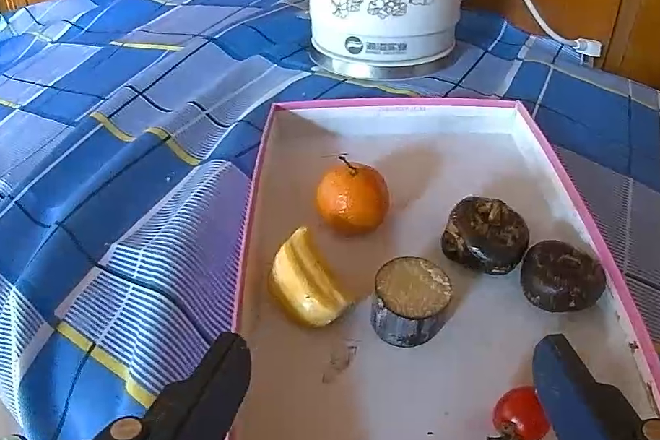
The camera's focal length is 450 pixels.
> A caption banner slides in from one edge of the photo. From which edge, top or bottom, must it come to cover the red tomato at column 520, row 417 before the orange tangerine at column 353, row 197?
Bottom
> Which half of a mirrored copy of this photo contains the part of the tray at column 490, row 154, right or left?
Left
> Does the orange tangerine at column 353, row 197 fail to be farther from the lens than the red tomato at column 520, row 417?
No
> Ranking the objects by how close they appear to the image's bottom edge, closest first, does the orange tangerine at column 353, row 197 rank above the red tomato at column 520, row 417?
No
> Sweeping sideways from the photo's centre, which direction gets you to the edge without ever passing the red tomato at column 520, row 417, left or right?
Left
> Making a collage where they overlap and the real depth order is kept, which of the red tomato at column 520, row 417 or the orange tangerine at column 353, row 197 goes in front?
The red tomato
